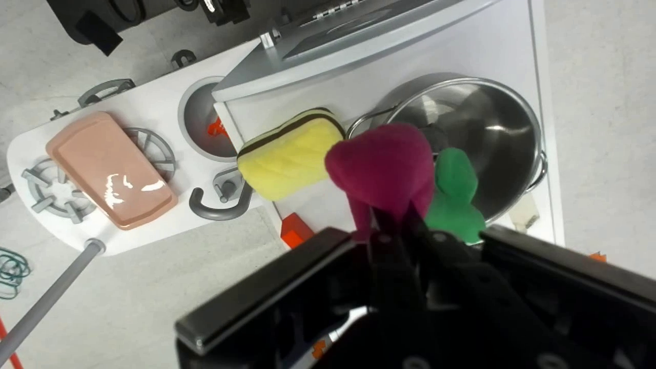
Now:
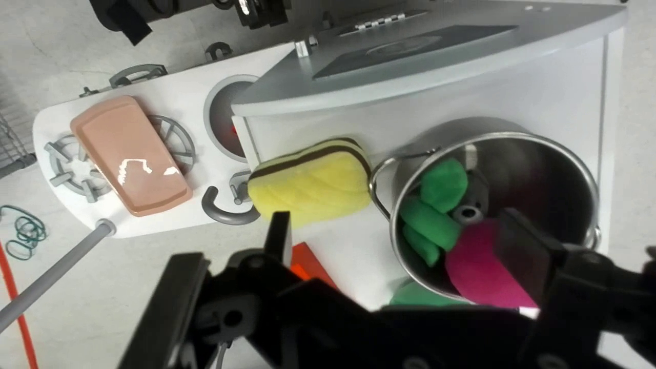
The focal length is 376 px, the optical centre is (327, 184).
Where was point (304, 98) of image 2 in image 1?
[278, 73]
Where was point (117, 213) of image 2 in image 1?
[105, 231]
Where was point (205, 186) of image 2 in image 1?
[190, 189]
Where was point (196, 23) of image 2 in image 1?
[156, 35]
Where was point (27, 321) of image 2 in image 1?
[22, 361]
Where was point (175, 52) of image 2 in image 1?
[138, 67]
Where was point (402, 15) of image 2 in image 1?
[355, 1]
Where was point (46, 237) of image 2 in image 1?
[30, 272]
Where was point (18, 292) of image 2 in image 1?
[7, 330]
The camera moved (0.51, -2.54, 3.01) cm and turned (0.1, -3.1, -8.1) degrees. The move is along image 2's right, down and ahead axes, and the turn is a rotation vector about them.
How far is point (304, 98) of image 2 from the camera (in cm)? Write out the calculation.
Match in image 1: (278, 73)
Lens distortion: small
With the camera's turn undone = (278, 73) rotated by (-0.1, 3.1, 8.1) degrees = (314, 70)
Disparity in y = 70 - 98 = -28 px
Pixels from centre = 70 - 184 = -114 px
Depth = (focal length · move down - pixels from centre · move ahead) / disparity = (376 · (-2.54) - (-114) · 3.01) / (-28) = (-955.04 - (-343.14)) / (-28) = -611.9 / (-28) = 21.9 cm
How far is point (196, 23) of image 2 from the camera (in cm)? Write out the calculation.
Match in image 1: (156, 35)
Lens distortion: small
With the camera's turn undone = (156, 35) rotated by (-0.1, 3.1, 8.1) degrees = (202, 18)
Disparity in x = 202 - 196 = 6 px, too small to triangulate
Estimated depth ≈ 104.9 cm
